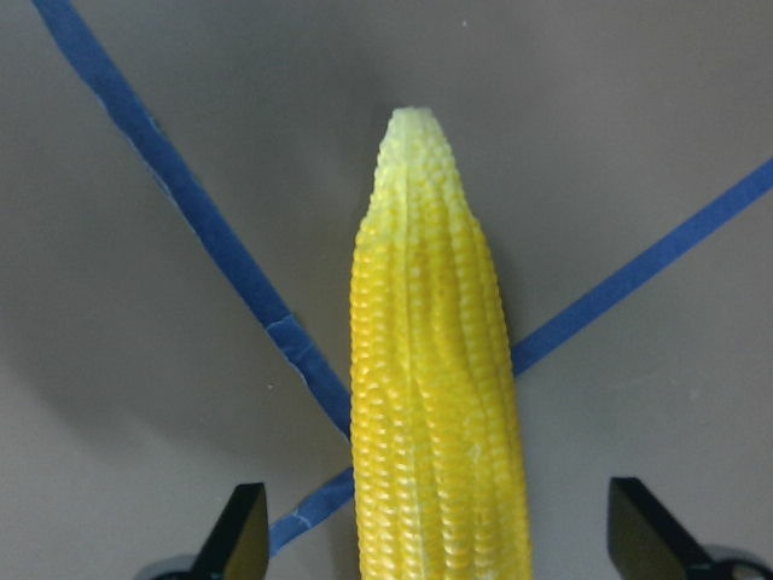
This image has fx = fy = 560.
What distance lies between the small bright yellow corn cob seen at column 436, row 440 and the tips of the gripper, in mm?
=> 16mm
